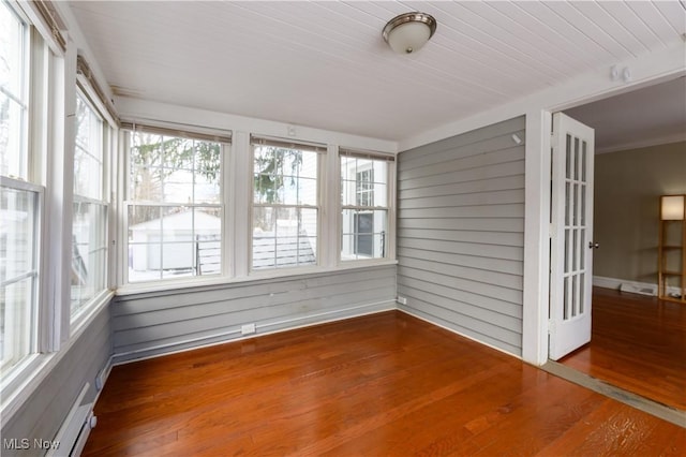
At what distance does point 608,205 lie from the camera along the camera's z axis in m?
5.25

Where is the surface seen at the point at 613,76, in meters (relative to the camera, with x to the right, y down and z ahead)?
(1.93, -1.08, 2.10)

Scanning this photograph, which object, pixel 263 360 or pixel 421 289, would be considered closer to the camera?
pixel 263 360

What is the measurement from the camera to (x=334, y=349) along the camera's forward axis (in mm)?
2867

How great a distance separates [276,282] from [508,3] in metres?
2.95

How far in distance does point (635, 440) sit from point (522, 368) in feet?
2.77

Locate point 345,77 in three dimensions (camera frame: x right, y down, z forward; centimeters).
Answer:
(2, -116, 227)

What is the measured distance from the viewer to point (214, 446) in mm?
1640

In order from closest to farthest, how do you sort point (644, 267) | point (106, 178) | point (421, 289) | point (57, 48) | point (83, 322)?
point (57, 48)
point (83, 322)
point (106, 178)
point (421, 289)
point (644, 267)

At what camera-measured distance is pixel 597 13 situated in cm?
159

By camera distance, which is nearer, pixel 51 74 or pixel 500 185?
pixel 51 74

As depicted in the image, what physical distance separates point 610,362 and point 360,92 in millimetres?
3163

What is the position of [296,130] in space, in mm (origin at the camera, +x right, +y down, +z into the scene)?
(-528, -1111, 3332)

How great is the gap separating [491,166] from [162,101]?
3174 millimetres

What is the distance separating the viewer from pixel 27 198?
1287 millimetres

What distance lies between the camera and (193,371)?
2443mm

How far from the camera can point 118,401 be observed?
6.61ft

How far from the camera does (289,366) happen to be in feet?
8.33

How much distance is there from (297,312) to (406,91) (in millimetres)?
2553

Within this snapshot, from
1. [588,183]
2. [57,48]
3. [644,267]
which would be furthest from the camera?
[644,267]

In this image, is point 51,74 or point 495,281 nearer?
point 51,74

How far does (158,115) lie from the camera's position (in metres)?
2.68

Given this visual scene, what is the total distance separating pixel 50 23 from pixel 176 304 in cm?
221
